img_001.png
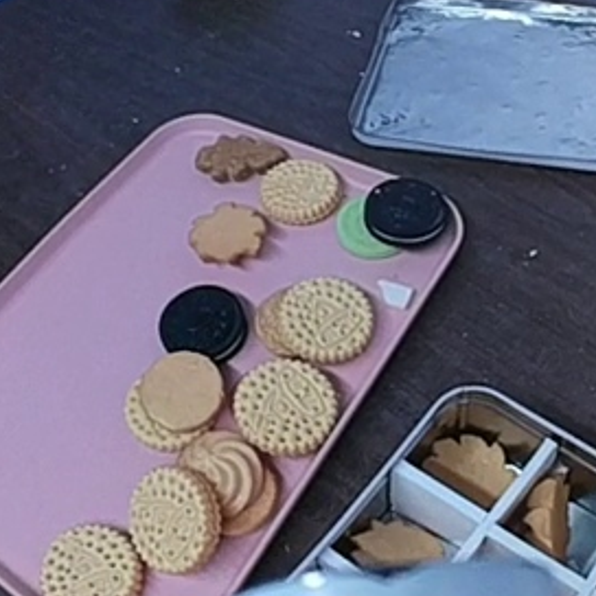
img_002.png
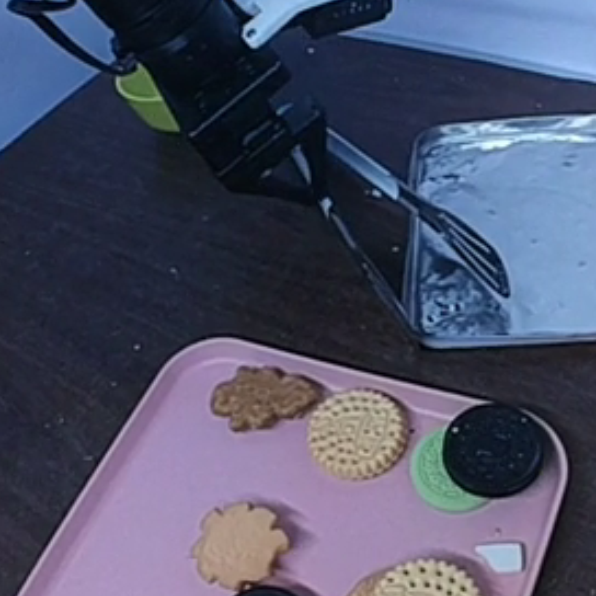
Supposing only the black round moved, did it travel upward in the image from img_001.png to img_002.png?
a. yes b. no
b
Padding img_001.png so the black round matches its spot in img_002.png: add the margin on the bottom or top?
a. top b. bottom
a
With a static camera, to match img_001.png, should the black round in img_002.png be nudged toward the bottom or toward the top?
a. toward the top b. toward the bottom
a
